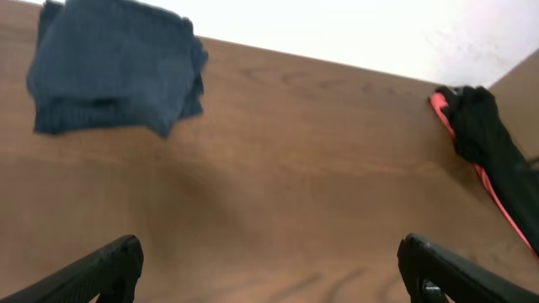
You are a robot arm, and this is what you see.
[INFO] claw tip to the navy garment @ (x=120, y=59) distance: 43.9 cm
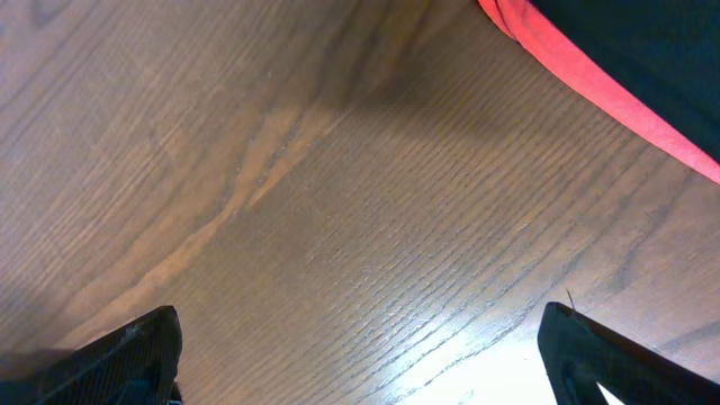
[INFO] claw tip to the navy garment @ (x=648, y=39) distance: 21.1 cm
